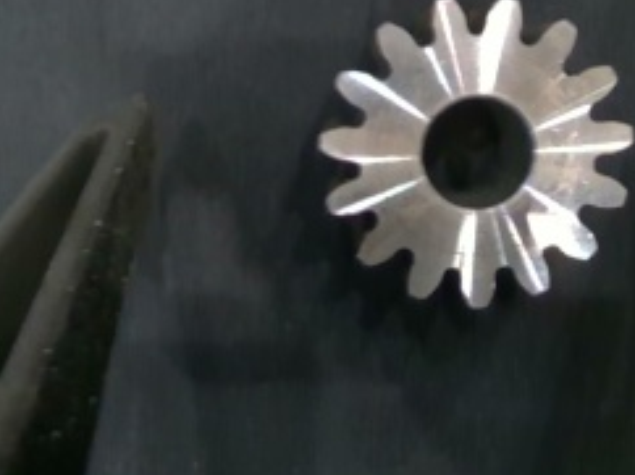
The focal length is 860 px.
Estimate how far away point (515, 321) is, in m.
0.14
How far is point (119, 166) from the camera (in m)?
0.11
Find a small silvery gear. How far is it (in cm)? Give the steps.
Position in the image: (481, 150)
Endpoints: (326, 152), (610, 152)
Span in the image = 610 − 326 = 284 px
Actual span ≈ 3.8 cm
Distance = focal length × actual span / span in the image = 860 × 3.8 / 284 = 11.5 cm
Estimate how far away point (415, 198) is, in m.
0.11
